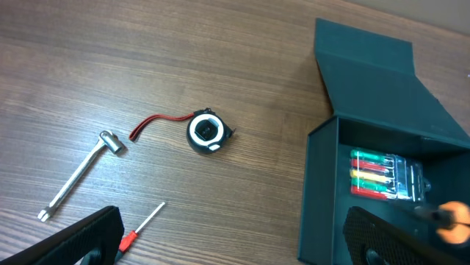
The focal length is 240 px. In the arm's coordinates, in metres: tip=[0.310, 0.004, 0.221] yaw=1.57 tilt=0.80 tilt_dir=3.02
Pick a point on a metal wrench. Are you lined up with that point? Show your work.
Metal wrench: pixel (77, 176)
Where the gripper would land, going straight down: (211, 217)
Gap right in the image ~ -0.176 m
Gap up in the image ~ 0.047 m
Image right, in the arm's axes = (cos(yaw), sin(yaw)) = (cos(1.57), sin(1.57)) = (0.001, 1.000)
Image up, in the arm's axes = (-sin(yaw), cos(yaw)) = (-1.000, 0.001)
Move = gap right * image right + gap up * image up = -0.176 * (0.001, 1.000) + 0.047 * (-1.000, 0.001) = (-0.047, -0.176) m
Target = tip + move = (0.310, 0.004) + (-0.047, -0.176) = (0.263, -0.172) m
Distance to move = sqrt((-0.047)**2 + (-0.176)**2) = 0.182 m
Lined up (within 0.02 m)? 0.182 >= 0.02, so no
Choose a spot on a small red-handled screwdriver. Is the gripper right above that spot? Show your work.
Small red-handled screwdriver: pixel (128, 240)
Where the gripper would land, going straight down: (211, 217)
Gap right in the image ~ -0.099 m
Gap up in the image ~ -0.028 m
Image right, in the arm's axes = (cos(yaw), sin(yaw)) = (cos(1.57), sin(1.57)) = (0.001, 1.000)
Image up, in the arm's axes = (-sin(yaw), cos(yaw)) = (-1.000, 0.001)
Move = gap right * image right + gap up * image up = -0.099 * (0.001, 1.000) + (-0.028) * (-1.000, 0.001) = (0.028, -0.099) m
Target = tip + move = (0.310, 0.004) + (0.028, -0.099) = (0.338, -0.095) m
Distance to move = sqrt(0.028**2 + (-0.099)**2) = 0.103 m
Lined up (within 0.02 m)? 0.103 >= 0.02, so no
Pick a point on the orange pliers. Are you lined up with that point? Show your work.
Orange pliers: pixel (452, 219)
Where the gripper would land, going straight down: (211, 217)
Gap right in the image ~ 0.221 m
Gap up in the image ~ 0.000 m
Image right, in the arm's axes = (cos(yaw), sin(yaw)) = (cos(1.57), sin(1.57)) = (0.001, 1.000)
Image up, in the arm's axes = (-sin(yaw), cos(yaw)) = (-1.000, 0.001)
Move = gap right * image right + gap up * image up = 0.221 * (0.001, 1.000) + 0.000 * (-1.000, 0.001) = (0.000, 0.221) m
Target = tip + move = (0.310, 0.004) + (0.000, 0.221) = (0.310, 0.225) m
Distance to move = sqrt(0.000**2 + 0.221**2) = 0.221 m
Lined up (within 0.02 m)? 0.221 >= 0.02, so no
